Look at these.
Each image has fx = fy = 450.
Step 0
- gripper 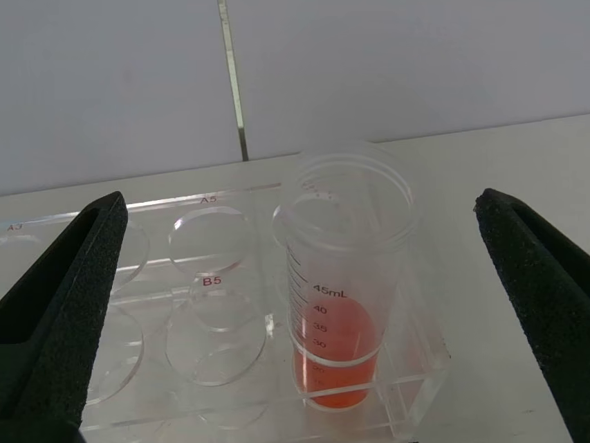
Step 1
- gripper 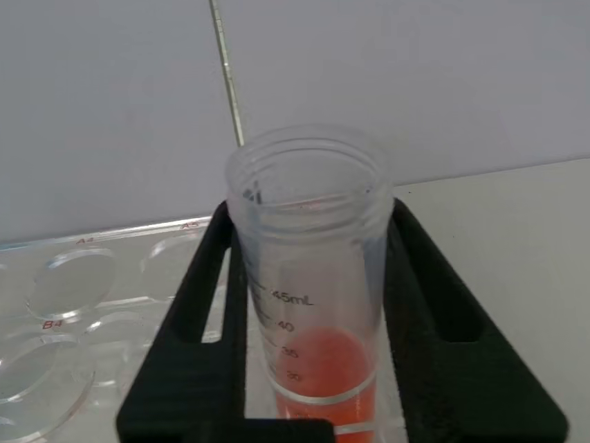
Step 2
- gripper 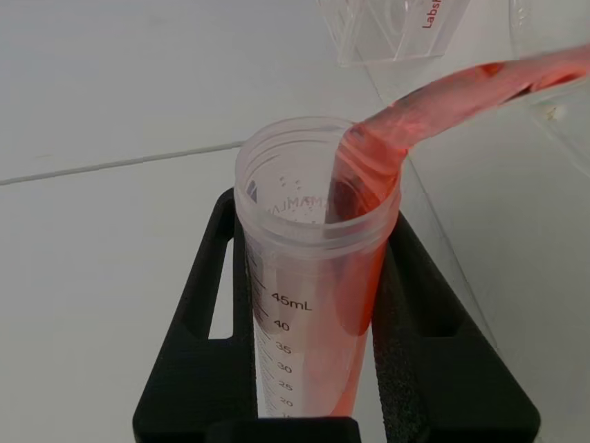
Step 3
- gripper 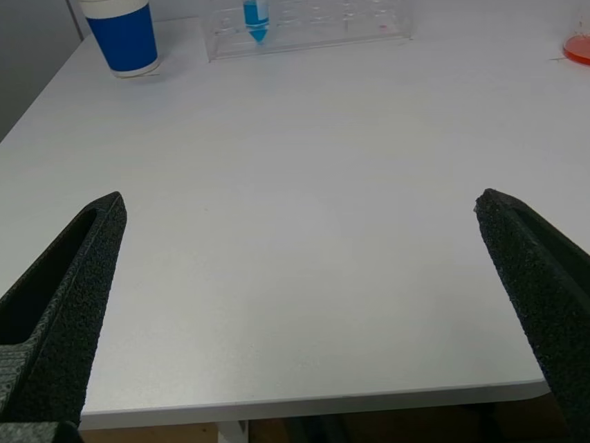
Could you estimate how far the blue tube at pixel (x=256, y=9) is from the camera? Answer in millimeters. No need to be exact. 507 mm.
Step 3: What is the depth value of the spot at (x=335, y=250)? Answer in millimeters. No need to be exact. 283 mm.
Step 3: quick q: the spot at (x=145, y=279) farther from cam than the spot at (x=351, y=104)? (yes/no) No.
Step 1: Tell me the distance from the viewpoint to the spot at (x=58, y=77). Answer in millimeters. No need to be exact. It's roughly 217 mm from the lens.
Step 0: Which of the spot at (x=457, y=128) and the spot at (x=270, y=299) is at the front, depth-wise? The closer one is the spot at (x=270, y=299).
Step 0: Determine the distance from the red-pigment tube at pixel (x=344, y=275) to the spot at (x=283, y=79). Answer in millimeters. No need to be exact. approx 180 mm
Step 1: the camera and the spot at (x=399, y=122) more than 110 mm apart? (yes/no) Yes.
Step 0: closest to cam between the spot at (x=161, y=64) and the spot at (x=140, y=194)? It's the spot at (x=161, y=64).
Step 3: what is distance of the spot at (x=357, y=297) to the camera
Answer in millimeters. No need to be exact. Looks like 256 mm.
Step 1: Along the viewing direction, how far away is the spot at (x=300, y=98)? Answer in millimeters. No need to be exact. Roughly 243 mm.
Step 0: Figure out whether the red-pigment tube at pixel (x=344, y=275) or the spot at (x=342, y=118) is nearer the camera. That's the red-pigment tube at pixel (x=344, y=275).
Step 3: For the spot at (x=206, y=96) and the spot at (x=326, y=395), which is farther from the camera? That's the spot at (x=206, y=96).
